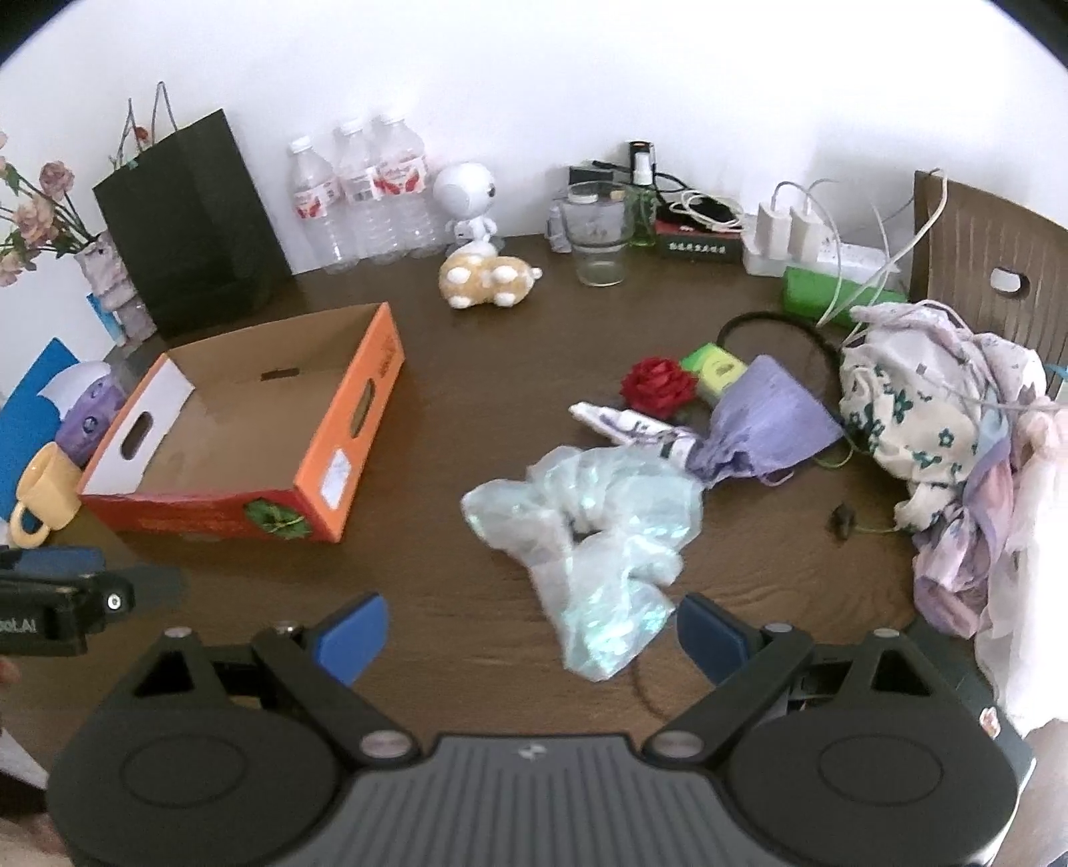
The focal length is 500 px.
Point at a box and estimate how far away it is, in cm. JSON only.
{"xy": [246, 431], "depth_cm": 46.9}
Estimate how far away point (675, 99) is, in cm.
48.0
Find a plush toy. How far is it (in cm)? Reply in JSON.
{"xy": [472, 275], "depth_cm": 50.7}
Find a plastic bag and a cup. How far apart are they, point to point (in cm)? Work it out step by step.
Plastic bag: pixel (599, 585), depth ≈ 26.9 cm
Cup: pixel (595, 209), depth ≈ 45.9 cm
Difference across the image ≈ 34.2 cm
Depth difference = 45.9 - 26.9 = 19.0 cm
Total distance = √(difference across the image² + depth difference²) = √(34.2² + 19.0²) = 39.1 cm
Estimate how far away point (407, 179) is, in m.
0.55
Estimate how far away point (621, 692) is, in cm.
27.3
